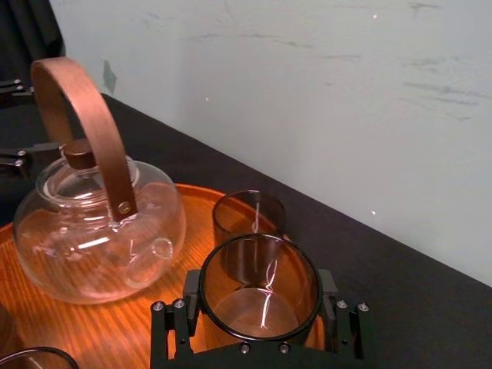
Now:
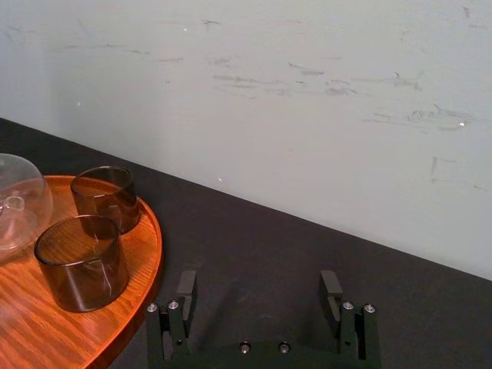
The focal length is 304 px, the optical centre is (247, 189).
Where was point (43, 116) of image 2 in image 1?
[167, 108]
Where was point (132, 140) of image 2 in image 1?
[264, 147]
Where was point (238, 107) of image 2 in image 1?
[434, 128]
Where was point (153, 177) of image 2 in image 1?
[285, 196]
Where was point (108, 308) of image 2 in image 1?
out of view
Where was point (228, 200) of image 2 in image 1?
[387, 244]
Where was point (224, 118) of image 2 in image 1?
[406, 140]
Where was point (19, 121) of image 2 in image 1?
[142, 109]
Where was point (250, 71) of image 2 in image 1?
[473, 79]
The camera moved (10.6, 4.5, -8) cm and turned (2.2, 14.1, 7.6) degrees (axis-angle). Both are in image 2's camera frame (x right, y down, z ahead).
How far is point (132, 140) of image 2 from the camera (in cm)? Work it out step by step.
In image 1: (264, 147)
Lens distortion: small
With the camera's turn undone = (264, 147) rotated by (-2.2, -14.1, -7.6) degrees = (184, 161)
Disparity in x = 184 − 132 = 52 px
Pixels from centre = 184 − 247 = -63 px
Depth = (focal length × move right − pixels from centre × move ahead) ÷ disparity = (304 × 10.6 − (-63) × (-8)) ÷ 52 = (3222.4 − 504) ÷ 52 = 2718.4 ÷ 52 = 52.3 cm
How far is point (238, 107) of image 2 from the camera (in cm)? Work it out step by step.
In image 1: (434, 128)
Lens distortion: small
With the camera's turn undone = (434, 128) rotated by (-2.2, -14.1, -7.6) degrees = (335, 129)
Disparity in x = 335 − 238 = 97 px
Pixels from centre = 335 − 247 = 88 px
Depth = (focal length × move right − pixels from centre × move ahead) ÷ disparity = (304 × 10.6 − 88 × (-8)) ÷ 97 = (3222.4 − (-704)) ÷ 97 = 3926.4 ÷ 97 = 40.5 cm
